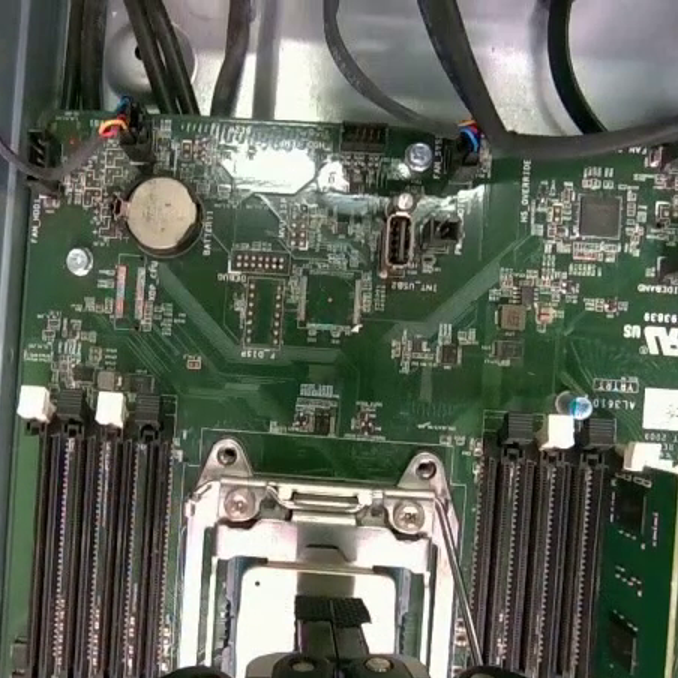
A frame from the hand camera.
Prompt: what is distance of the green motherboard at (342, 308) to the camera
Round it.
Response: 17 cm.

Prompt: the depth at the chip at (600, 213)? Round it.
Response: 17 cm.

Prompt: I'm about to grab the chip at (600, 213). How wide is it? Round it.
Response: 1 cm.

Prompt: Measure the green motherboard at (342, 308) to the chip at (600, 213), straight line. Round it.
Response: 8 cm.

